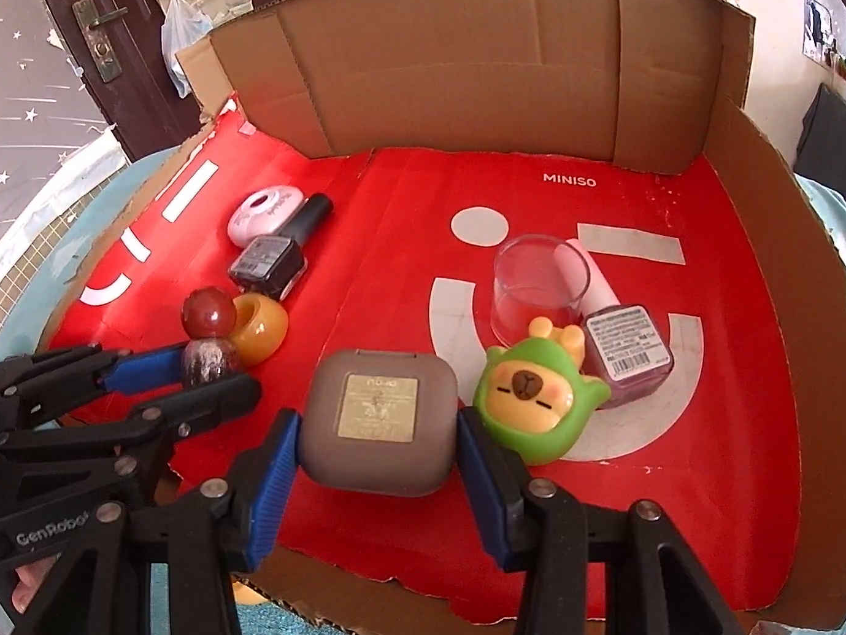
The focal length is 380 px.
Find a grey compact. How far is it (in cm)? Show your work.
Position in the image: (379, 420)
Edges: (303, 417), (455, 427)
Size in pixels = √((455 − 303)² + (427 − 417)²) = 152 px
Physical size ≈ 4.6 cm
Depth = focal length × physical size ÷ size in pixels = 380 × 4.6 ÷ 152 = 11.5 cm
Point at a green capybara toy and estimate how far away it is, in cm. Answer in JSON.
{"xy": [535, 405], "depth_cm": 10.3}
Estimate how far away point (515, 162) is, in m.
0.223
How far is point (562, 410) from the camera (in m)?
0.101
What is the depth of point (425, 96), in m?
0.217
